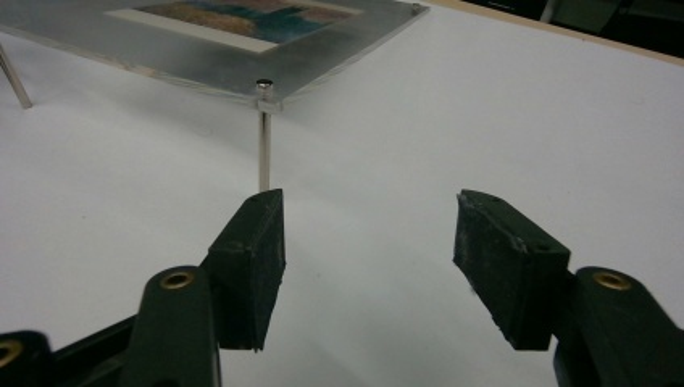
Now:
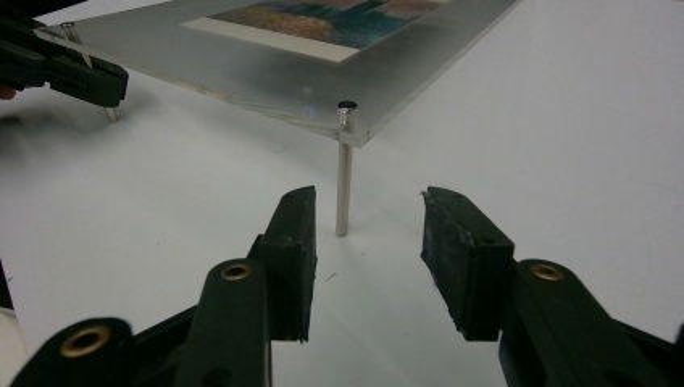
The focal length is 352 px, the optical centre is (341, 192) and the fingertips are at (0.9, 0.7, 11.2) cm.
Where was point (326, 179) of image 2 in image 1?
[251, 159]
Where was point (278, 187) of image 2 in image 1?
[208, 168]
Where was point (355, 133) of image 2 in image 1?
[272, 103]
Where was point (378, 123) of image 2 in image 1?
[291, 96]
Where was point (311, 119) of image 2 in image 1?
[232, 92]
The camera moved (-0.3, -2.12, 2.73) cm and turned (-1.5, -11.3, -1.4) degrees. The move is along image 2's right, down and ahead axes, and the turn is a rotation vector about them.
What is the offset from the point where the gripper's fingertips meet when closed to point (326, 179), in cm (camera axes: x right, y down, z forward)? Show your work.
Match in image 1: (251, 159)
Lens distortion: small
With the camera's turn undone = (251, 159) rotated by (1.5, 11.3, 1.4) degrees = (323, 149)
Disparity in y = 149 - 179 = -30 px
Pixels from centre = 149 - 192 = -43 px
Depth = (focal length * move down - pixels from centre * move ahead) / disparity = (352 * (-2.12) - (-43) * 2.73) / (-30) = (-746.24 - (-117.39)) / (-30) = -628.85 / (-30) = 21.0 cm
Right of the camera = (x - centre x) * depth / focal length = (326 - 341) * 21.0 / 352 = -0.9 cm
Down from the camera = (y - centre y) * depth / focal length = (179 - 192) * 21.0 / 352 = -0.8 cm
Offset = (right, down, depth) - fingertips = (-0.9, -0.8, 21.0) - (0.9, 0.7, 11.2) = (-1.8, -1.5, 9.8) cm
Between the fingers? no
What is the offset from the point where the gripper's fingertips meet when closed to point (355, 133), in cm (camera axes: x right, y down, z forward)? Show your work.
Match in image 1: (272, 103)
Lens distortion: small
With the camera's turn undone = (272, 103) rotated by (1.5, 11.3, 1.4) degrees = (344, 94)
Disparity in y = 94 - 133 = -39 px
Pixels from centre = 94 - 192 = -98 px
Depth = (focal length * move down - pixels from centre * move ahead) / disparity = (352 * (-2.12) - (-98) * 2.73) / (-39) = (-746.24 - (-267.54)) / (-39) = -478.7 / (-39) = 12.3 cm
Right of the camera = (x - centre x) * depth / focal length = (355 - 341) * 12.3 / 352 = 0.5 cm
Down from the camera = (y - centre y) * depth / focal length = (133 - 192) * 12.3 / 352 = -2.1 cm
Offset = (right, down, depth) - fingertips = (0.5, -2.1, 12.3) - (0.9, 0.7, 11.2) = (-0.4, -2.8, 1.1) cm
Between the fingers? no
